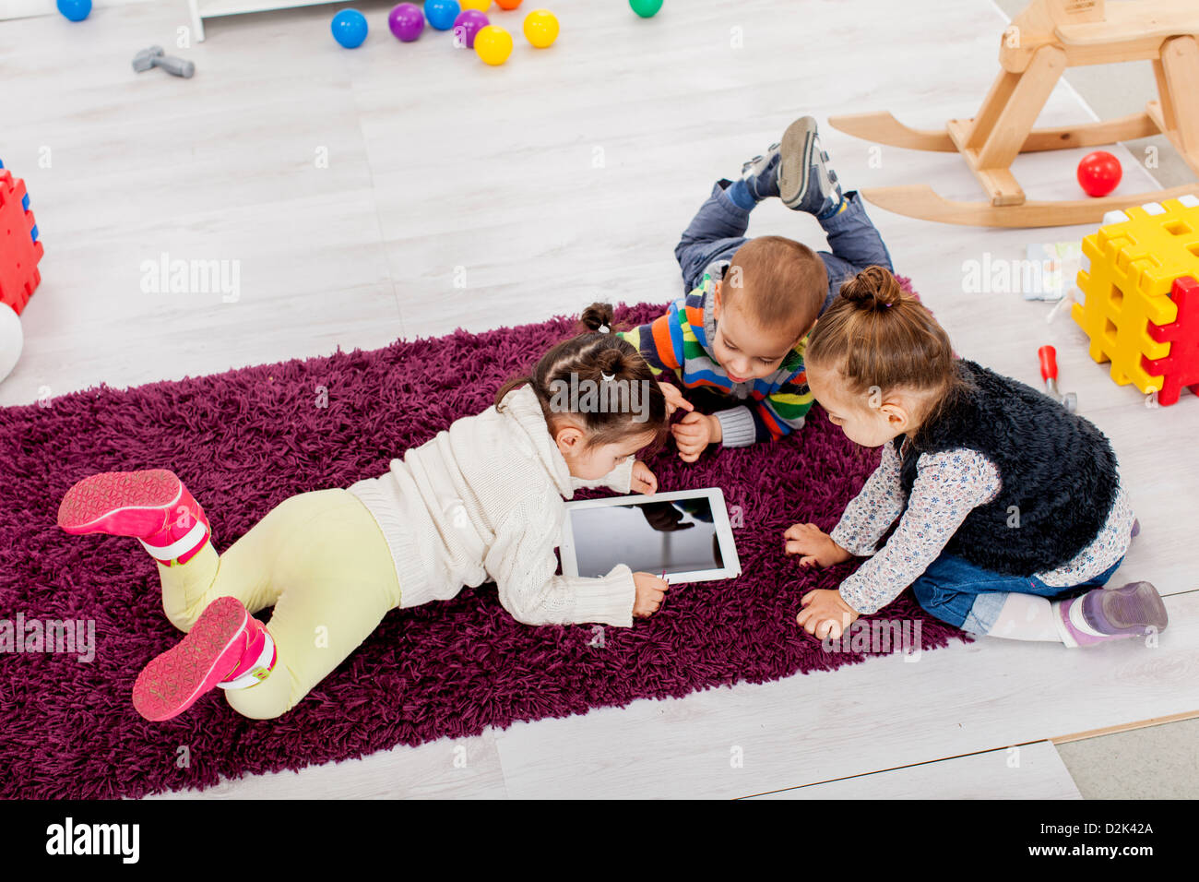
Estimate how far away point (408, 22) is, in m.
2.68
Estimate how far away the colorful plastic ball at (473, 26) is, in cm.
264.8
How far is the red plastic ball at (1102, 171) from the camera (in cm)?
220.9
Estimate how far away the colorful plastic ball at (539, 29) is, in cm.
264.6
